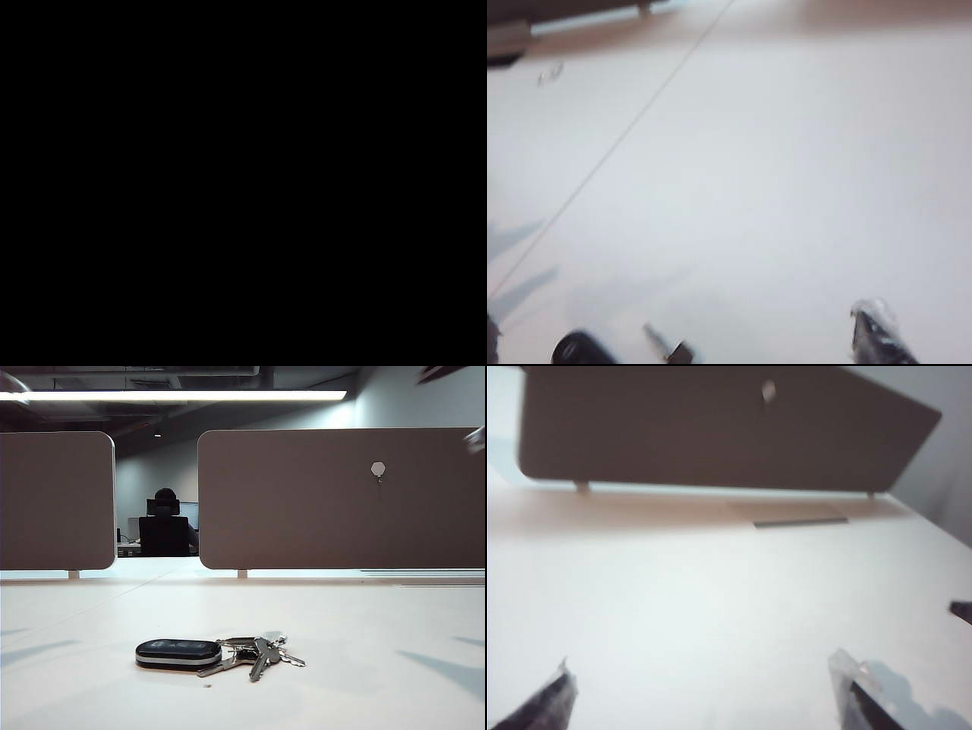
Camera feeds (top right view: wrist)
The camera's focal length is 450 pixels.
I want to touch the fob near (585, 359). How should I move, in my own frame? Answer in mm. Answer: Left by 91 millimetres / down by 227 millimetres / forward by 137 millimetres.
